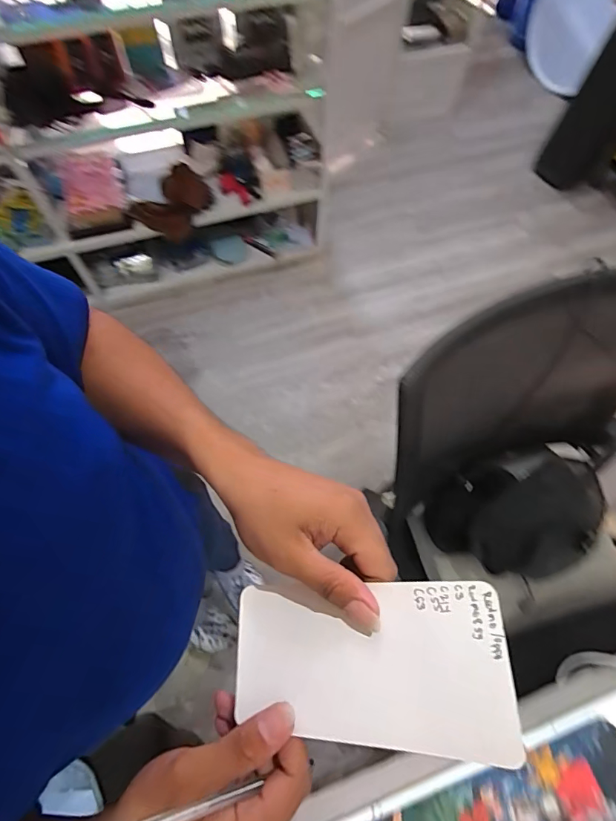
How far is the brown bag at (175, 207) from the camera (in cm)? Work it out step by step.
Edge pixels: (196, 172), (150, 229)
Real size ≈ 25.8 cm
Apparent size = √((196 − 150)² + (229 − 172)²) = 73 px
Focal length ≈ 430 px
Depth = focal length × real size ÷ apparent size = 430 × 25.8 ÷ 73 = 152.0 cm
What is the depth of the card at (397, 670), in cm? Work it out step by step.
Edge pixels: (236, 677), (513, 679)
Real size ≈ 16.6 cm
Apparent size = √((513 − 236)² + (679 − 677)²) = 277 px
Depth = focal length × real size ÷ apparent size = 430 × 16.6 ÷ 277 = 25.8 cm
